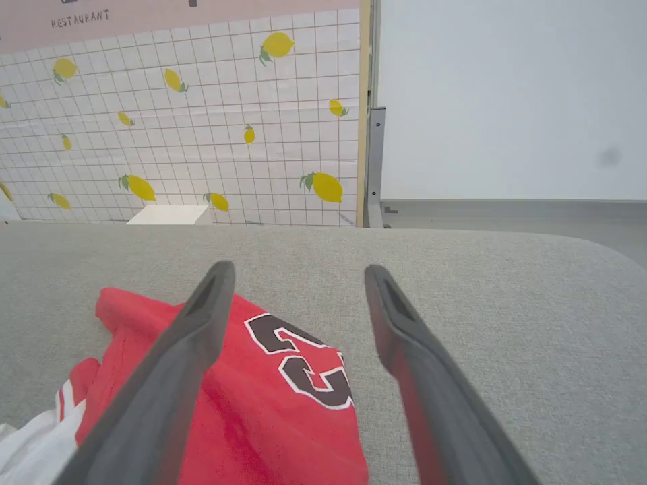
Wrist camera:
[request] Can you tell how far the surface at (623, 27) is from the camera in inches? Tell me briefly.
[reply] I'd estimate 32.4 inches.
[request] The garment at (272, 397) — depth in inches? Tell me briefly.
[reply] About 7.5 inches.
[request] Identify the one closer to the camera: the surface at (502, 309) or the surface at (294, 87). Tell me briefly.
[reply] The surface at (502, 309), by the look of it.
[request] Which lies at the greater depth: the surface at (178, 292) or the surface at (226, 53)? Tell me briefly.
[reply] The farther one is the surface at (226, 53).
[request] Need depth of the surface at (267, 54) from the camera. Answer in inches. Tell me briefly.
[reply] Maybe 29.6 inches.
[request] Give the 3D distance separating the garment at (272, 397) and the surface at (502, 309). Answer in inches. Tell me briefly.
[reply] They're about 8.9 inches apart.
